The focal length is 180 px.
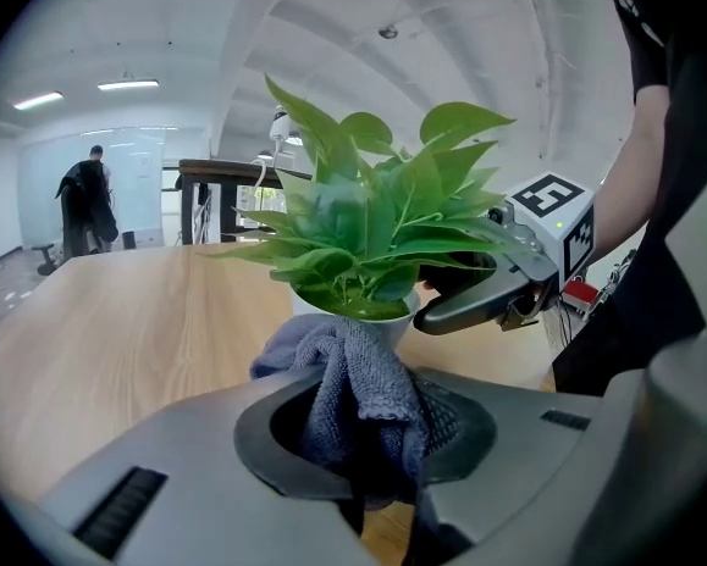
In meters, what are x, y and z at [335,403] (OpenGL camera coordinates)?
(-0.009, -0.055, -0.077)

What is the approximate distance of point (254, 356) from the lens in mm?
181

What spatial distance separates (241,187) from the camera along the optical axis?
56.2cm

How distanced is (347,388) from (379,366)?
0.062ft

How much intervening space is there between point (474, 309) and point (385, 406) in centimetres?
10.3

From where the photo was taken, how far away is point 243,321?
22.8cm

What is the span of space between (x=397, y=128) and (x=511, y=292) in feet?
17.76

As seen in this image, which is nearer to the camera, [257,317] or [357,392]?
[357,392]

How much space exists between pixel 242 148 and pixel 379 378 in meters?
6.41

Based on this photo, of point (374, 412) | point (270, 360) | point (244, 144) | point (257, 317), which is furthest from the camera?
point (244, 144)

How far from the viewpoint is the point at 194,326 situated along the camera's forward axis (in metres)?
0.20

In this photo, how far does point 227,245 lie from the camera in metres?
0.52

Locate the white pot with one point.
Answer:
(391, 326)

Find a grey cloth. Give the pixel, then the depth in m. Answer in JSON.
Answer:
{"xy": [359, 383], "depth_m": 0.081}

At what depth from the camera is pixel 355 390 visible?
7.9cm

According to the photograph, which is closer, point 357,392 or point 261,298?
point 357,392

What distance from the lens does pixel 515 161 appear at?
3067 mm

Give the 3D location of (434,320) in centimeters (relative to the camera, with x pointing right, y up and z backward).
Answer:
(6.2, -2.9, -13.5)

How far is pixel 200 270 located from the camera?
1.093 feet
